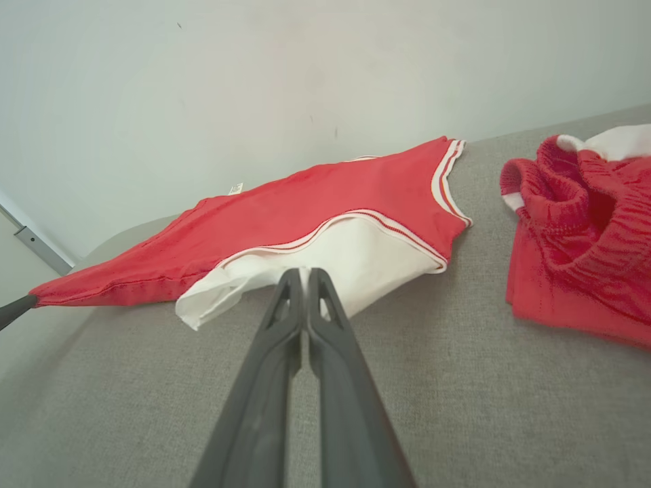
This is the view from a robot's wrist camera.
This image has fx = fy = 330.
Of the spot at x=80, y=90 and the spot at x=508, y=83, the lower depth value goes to the spot at x=508, y=83.
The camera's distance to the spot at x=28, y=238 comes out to 99.6 centimeters.
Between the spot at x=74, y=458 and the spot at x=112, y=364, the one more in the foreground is the spot at x=74, y=458.
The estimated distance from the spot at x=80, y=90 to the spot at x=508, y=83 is 77.0 centimeters.
